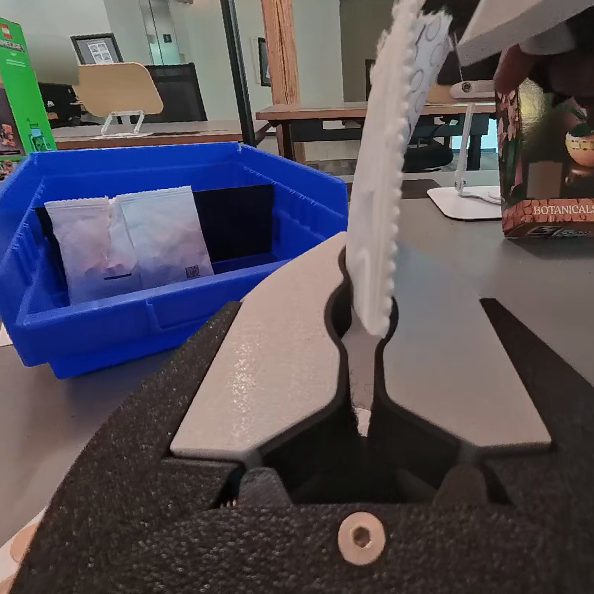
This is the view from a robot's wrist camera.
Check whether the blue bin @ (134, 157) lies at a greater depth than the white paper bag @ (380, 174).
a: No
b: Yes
b
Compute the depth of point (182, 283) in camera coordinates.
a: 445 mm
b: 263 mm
b
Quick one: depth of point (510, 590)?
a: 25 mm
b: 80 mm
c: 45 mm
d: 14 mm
c
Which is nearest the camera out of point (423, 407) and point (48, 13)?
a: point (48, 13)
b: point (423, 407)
b
